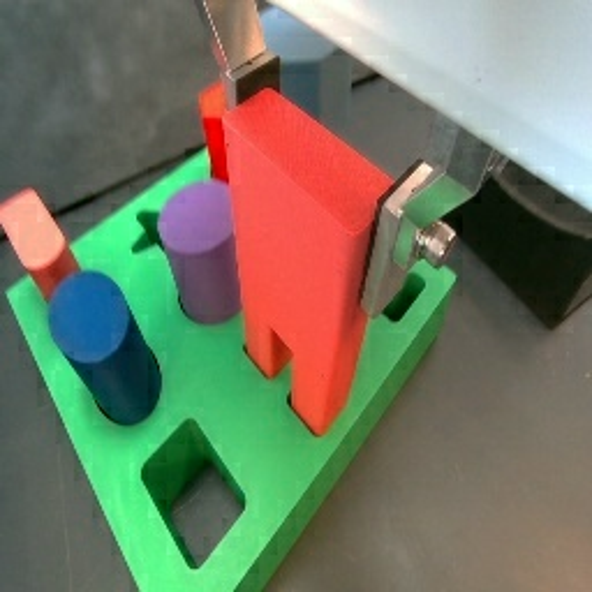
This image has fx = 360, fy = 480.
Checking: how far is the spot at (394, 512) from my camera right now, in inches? It's roughly 8.7 inches from the lens.
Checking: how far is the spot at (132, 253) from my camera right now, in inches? It's roughly 11.0 inches from the lens.
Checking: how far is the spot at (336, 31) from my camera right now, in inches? It's roughly 3.1 inches from the lens.
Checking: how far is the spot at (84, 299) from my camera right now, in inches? It's roughly 7.4 inches from the lens.
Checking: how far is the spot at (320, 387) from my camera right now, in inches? It's roughly 6.8 inches from the lens.
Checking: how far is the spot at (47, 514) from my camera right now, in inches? It's roughly 9.1 inches from the lens.
